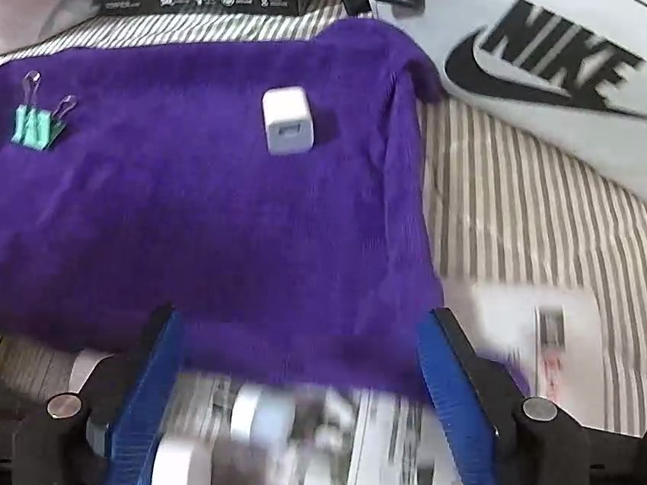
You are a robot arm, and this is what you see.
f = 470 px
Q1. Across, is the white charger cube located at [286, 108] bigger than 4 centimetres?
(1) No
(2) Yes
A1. 1

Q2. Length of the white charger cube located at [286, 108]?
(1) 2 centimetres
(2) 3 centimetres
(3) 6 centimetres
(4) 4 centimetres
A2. 4

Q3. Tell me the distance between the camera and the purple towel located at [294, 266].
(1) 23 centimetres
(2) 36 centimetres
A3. 1

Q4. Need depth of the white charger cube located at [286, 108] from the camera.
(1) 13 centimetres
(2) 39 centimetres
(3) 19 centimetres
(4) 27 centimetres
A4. 4

